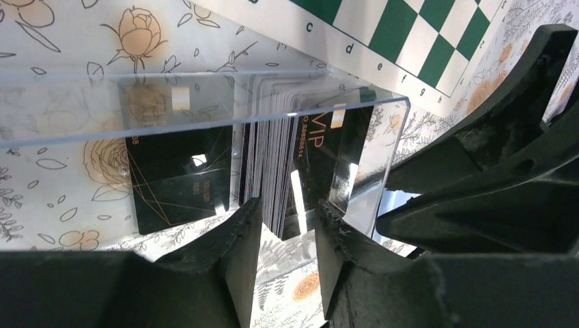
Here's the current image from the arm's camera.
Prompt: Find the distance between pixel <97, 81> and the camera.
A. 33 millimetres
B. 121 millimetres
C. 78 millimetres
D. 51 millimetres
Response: B

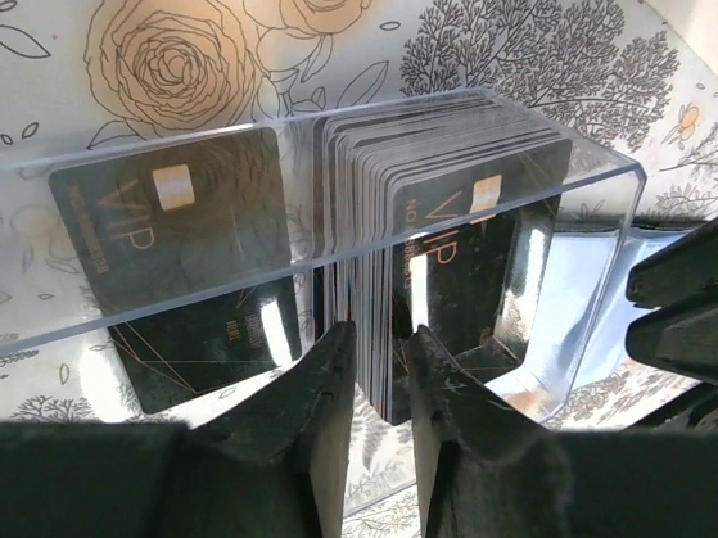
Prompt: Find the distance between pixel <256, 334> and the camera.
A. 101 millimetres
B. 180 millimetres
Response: B

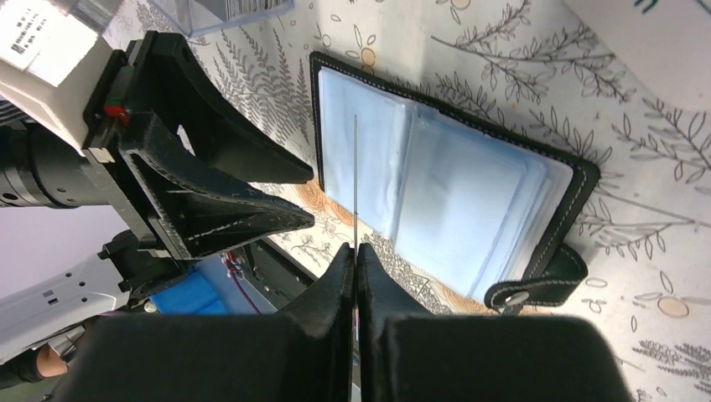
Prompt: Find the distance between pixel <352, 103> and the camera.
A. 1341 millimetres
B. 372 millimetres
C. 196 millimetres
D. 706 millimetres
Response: C

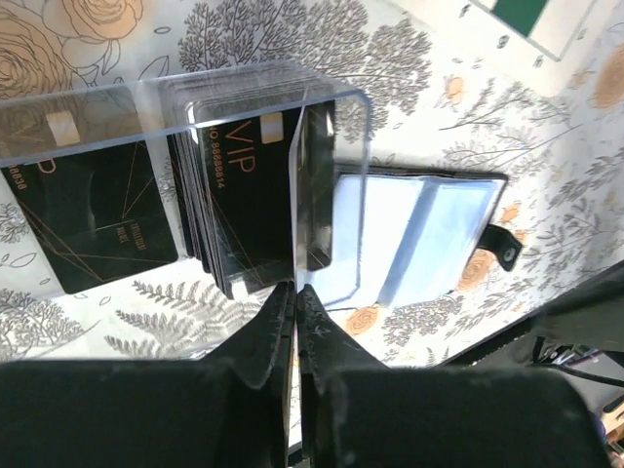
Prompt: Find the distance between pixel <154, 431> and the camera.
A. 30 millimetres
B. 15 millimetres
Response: A

